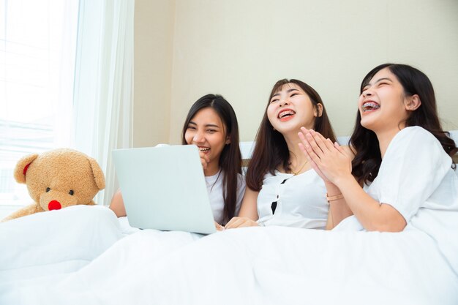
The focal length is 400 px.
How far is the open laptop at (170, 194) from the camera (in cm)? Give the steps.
Endpoints: (114, 150), (215, 231)
True size ≈ 38.1 cm
Apparent size = √((215 − 114)² + (231 − 150)²) = 129 px
Depth = focal length × true size ÷ apparent size = 400 × 38.1 ÷ 129 = 118.1 cm
